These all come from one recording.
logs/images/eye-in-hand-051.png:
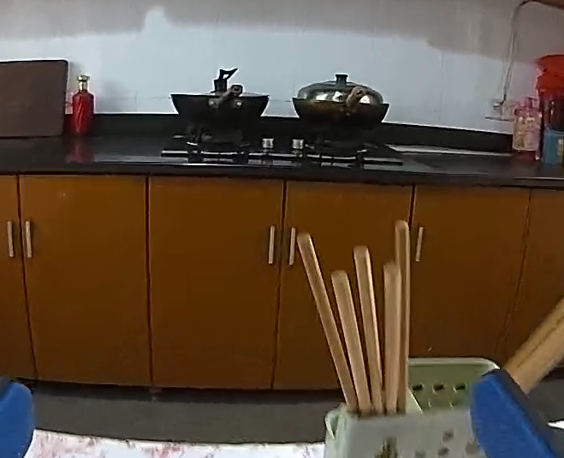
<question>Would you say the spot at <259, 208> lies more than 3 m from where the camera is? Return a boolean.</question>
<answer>False</answer>
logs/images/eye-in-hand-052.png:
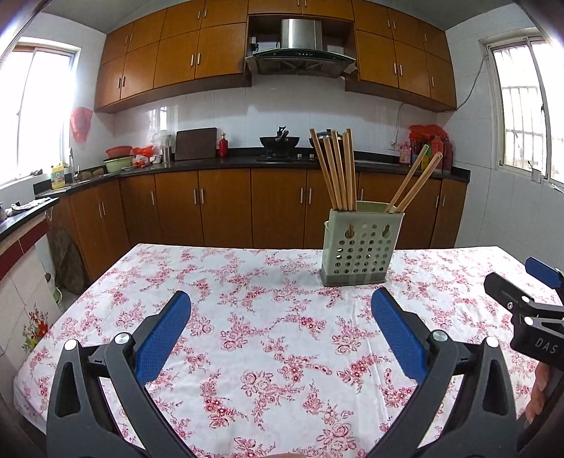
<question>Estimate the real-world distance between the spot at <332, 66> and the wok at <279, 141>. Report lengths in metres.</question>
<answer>0.82 m</answer>
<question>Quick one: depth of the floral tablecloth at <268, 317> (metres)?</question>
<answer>0.30 m</answer>
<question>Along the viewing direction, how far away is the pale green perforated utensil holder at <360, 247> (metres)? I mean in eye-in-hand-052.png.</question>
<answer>0.34 m</answer>
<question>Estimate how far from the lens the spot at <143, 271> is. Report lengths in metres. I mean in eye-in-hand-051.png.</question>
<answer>1.45 m</answer>
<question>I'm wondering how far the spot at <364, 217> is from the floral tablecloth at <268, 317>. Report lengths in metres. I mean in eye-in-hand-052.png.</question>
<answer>0.21 m</answer>
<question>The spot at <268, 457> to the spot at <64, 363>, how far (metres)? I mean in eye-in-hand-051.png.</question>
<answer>1.24 m</answer>
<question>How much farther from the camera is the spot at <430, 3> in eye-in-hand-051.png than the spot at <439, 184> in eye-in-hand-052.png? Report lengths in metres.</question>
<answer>0.47 m</answer>
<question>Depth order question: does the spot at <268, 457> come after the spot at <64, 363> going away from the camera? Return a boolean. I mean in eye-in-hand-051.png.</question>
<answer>False</answer>
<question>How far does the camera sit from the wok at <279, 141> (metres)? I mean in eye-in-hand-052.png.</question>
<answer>1.47 m</answer>
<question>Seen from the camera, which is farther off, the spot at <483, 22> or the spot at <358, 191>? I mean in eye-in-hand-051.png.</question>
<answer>The spot at <483, 22></answer>
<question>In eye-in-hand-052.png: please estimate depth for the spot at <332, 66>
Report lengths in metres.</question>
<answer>1.36 m</answer>
